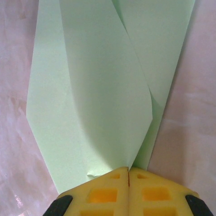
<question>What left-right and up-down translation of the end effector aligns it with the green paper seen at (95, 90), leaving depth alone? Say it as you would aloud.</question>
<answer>Two centimetres to the left, four centimetres up</answer>
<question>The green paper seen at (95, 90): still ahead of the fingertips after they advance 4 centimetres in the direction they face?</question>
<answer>Nope</answer>
